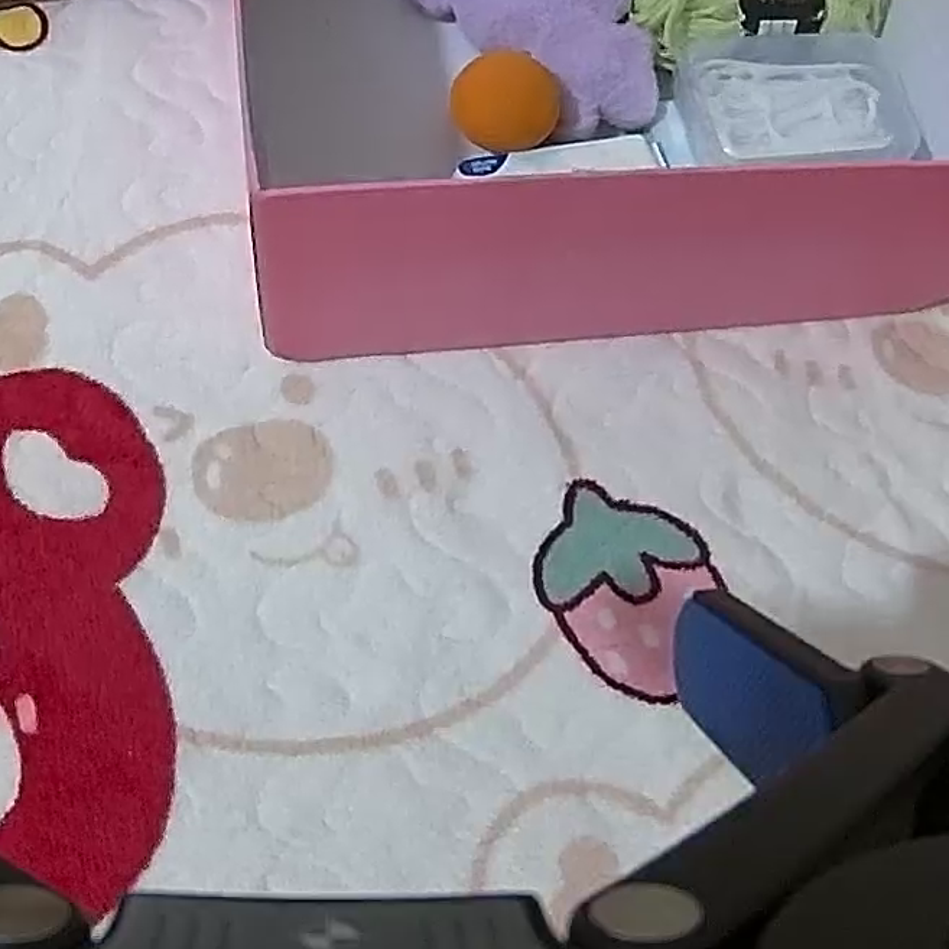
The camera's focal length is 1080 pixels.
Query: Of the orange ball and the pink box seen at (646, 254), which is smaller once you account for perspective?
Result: The orange ball
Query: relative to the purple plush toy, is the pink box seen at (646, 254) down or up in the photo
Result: Down
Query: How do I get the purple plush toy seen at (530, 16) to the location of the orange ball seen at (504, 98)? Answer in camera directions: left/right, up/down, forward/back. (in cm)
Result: Left by 1.6 centimetres, down by 4.1 centimetres and back by 2.4 centimetres
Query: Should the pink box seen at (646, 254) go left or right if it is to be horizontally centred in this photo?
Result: Left
